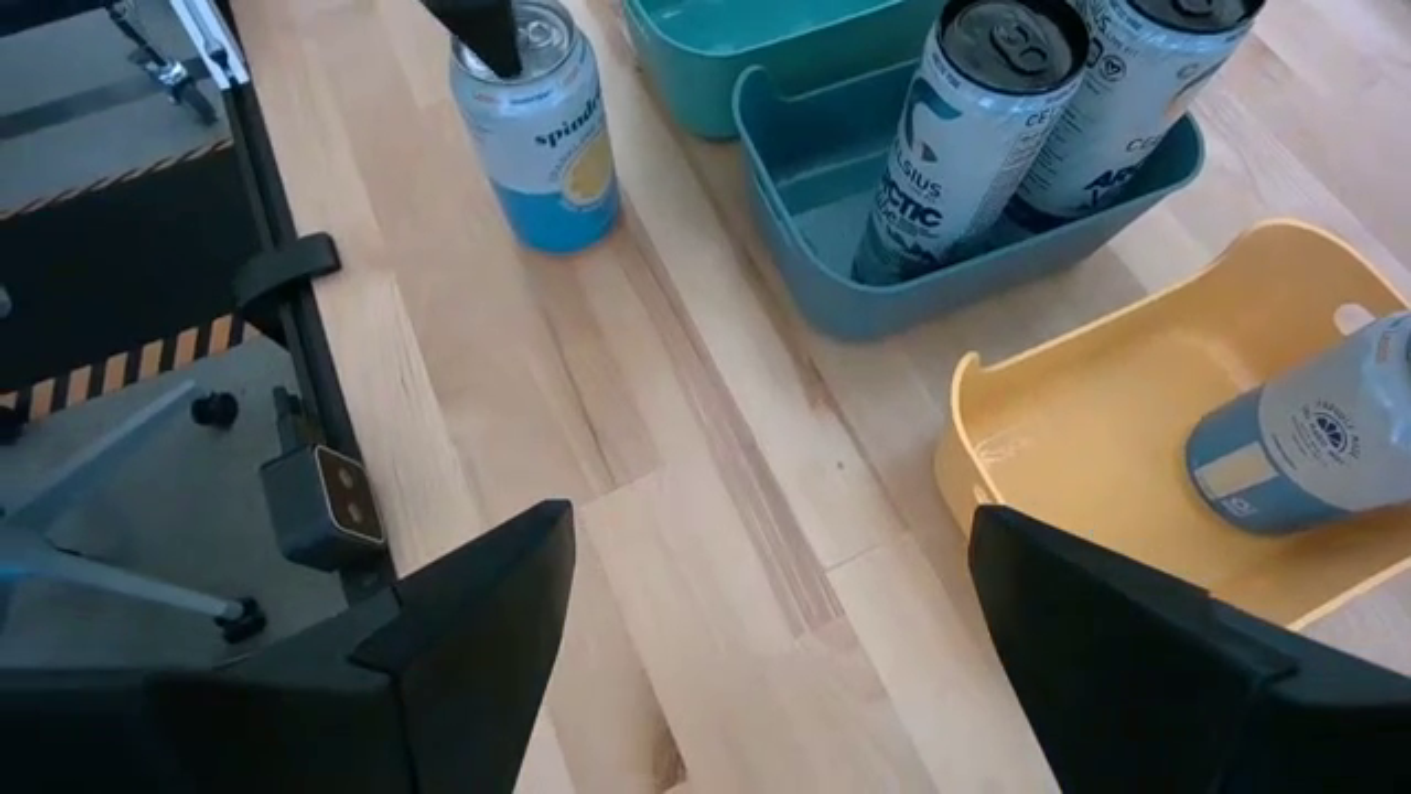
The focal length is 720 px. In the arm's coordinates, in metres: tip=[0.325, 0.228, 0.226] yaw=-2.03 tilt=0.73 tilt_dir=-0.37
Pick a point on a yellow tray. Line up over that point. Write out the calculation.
Yellow tray: at (1074, 417)
Where the gripper would land: (767, 627)
Offset right in the picture ≈ 0.159 m
Offset up in the picture ≈ 0.102 m
Picture right, in the arm's axes = (cos(yaw), sin(yaw)) = (cos(-2.03), sin(-2.03)) = (-0.443, -0.896)
Picture up, in the arm's axes = (-sin(yaw), cos(yaw)) = (0.896, -0.443)
Move = offset right × picture right + offset up × picture up = 0.159 × (-0.443, -0.896) + 0.102 × (0.896, -0.443) = (0.021, -0.188) m
New position = tip + move = (0.325, 0.228) + (0.021, -0.188) = (0.346, 0.040) m
Length of the move = √(0.021² + (-0.188)²) = 0.189 m
Lined up already (within 0.02 m)? 0.189 ≥ 0.02, so no
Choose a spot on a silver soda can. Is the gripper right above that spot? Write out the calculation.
Silver soda can: at (1006, 45)
Where the gripper would land: (767, 627)
Offset right in the picture ≈ 0.088 m
Offset up in the picture ≈ 0.189 m
Picture right, in the arm's axes = (cos(yaw), sin(yaw)) = (cos(-2.03), sin(-2.03)) = (-0.443, -0.896)
Picture up, in the arm's axes = (-sin(yaw), cos(yaw)) = (0.896, -0.443)
Move = offset right × picture right + offset up × picture up = 0.088 × (-0.443, -0.896) + 0.189 × (0.896, -0.443) = (0.130, -0.163) m
New position = tip + move = (0.325, 0.228) + (0.130, -0.163) = (0.455, 0.065) m
Length of the move = √(0.130² + (-0.163)²) = 0.208 m
Lined up (within 0.02 m)? 0.208 ≥ 0.02, so no
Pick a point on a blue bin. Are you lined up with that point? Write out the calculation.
Blue bin: at (816, 135)
Where the gripper would land: (767, 627)
Offset right in the picture ≈ 0.035 m
Offset up in the picture ≈ 0.268 m
Picture right, in the arm's axes = (cos(yaw), sin(yaw)) = (cos(-2.03), sin(-2.03)) = (-0.443, -0.896)
Picture up, in the arm's axes = (-sin(yaw), cos(yaw)) = (0.896, -0.443)
Move = offset right × picture right + offset up × picture up = 0.035 × (-0.443, -0.896) + 0.268 × (0.896, -0.443) = (0.225, -0.150) m
New position = tip + move = (0.325, 0.228) + (0.225, -0.150) = (0.550, 0.078) m
Length of the move = √(0.225² + (-0.150)²) = 0.270 m
Lined up (within 0.02 m)? 0.270 ≥ 0.02, so no
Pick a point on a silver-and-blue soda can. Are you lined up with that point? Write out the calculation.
Silver-and-blue soda can: at (536, 117)
Where the gripper would land: (767, 627)
Offset right in the picture ≈ -0.095 m
Offset up in the picture ≈ 0.202 m
Picture right, in the arm's axes = (cos(yaw), sin(yaw)) = (cos(-2.03), sin(-2.03)) = (-0.443, -0.896)
Picture up, in the arm's axes = (-sin(yaw), cos(yaw)) = (0.896, -0.443)
Move = offset right × picture right + offset up × picture up = -0.095 × (-0.443, -0.896) + 0.202 × (0.896, -0.443) = (0.223, -0.004) m
New position = tip + move = (0.325, 0.228) + (0.223, -0.004) = (0.548, 0.224) m
Length of the move = √(0.223² + (-0.004)²) = 0.223 m
Lined up (within 0.02 m)? 0.223 ≥ 0.02, so no
